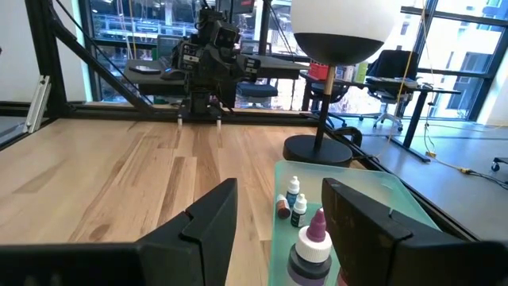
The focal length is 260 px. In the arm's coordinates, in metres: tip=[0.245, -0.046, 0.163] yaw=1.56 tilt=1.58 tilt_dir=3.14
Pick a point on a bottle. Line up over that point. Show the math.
Bottle: at (300, 205)
Going straight down, the gripper lands: below the image
Offset right in the image ≈ 0.057 m
Offset up in the image ≈ 0.206 m
Image right, in the arm's axes = (cos(yaw), sin(yaw)) = (cos(1.56), sin(1.56)) = (0.011, 1.000)
Image up, in the arm's axes = (-sin(yaw), cos(yaw)) = (-1.000, 0.011)
Move = offset right × image right + offset up × image up = 0.057 × (0.011, 1.000) + 0.206 × (-1.000, 0.011) = (-0.205, 0.059) m
Goal = tip + move = (0.245, -0.046) + (-0.205, 0.059) = (0.040, 0.013) m
Distance to move = √((-0.205)² + 0.059²) = 0.213 m
Lined up already (within 0.02 m)? 0.213 ≥ 0.02, so no
